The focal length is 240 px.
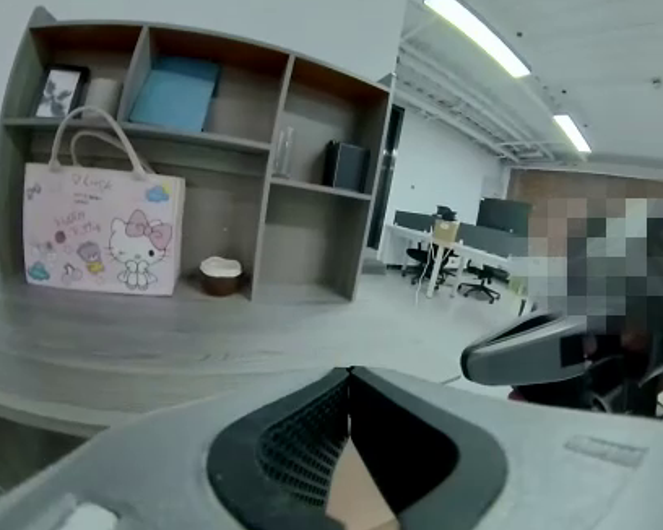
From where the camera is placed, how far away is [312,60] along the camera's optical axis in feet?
1.429

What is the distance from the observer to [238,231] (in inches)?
23.66

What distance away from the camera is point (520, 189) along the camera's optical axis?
397.9 cm

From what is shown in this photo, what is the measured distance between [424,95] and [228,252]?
3.704 metres

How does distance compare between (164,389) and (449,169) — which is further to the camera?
(449,169)

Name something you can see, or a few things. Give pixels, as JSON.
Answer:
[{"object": "pink bag", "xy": [101, 231]}]

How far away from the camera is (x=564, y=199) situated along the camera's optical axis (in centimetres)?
322.9

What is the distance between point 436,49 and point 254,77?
2.621m

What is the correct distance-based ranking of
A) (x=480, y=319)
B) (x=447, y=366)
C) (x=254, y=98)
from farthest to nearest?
(x=480, y=319)
(x=254, y=98)
(x=447, y=366)

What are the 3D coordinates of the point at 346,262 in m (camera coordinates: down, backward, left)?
(-0.007, -0.674, -0.042)

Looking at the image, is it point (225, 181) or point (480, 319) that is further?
point (480, 319)

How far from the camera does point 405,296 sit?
285.3 centimetres

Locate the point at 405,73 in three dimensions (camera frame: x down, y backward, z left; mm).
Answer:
(-2437, -2518, -902)

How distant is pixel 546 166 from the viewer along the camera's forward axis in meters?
3.450

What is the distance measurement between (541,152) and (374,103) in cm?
491.7

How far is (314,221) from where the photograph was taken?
2.177ft

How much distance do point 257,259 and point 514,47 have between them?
2984 millimetres

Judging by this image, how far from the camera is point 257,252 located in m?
0.511
